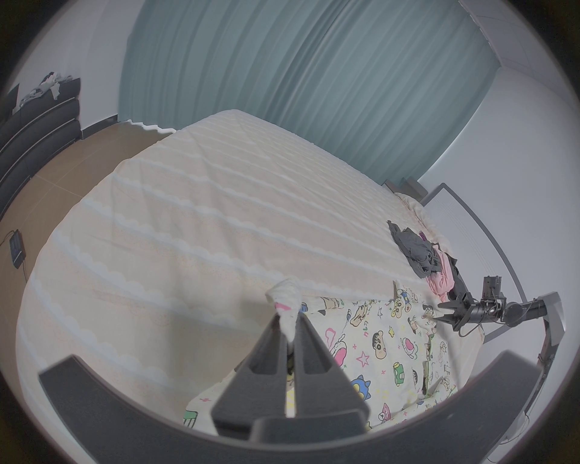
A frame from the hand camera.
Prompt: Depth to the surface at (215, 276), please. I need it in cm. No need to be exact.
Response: It's roughly 18 cm from the lens.

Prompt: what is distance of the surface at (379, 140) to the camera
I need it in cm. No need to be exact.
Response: 123 cm from the camera.

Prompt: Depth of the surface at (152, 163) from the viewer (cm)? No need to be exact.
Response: Around 25 cm.

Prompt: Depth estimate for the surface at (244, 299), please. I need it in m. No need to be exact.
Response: Its depth is about 0.18 m.

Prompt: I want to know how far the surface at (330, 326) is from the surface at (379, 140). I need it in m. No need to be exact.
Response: Just about 1.65 m.

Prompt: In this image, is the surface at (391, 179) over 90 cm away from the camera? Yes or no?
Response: yes

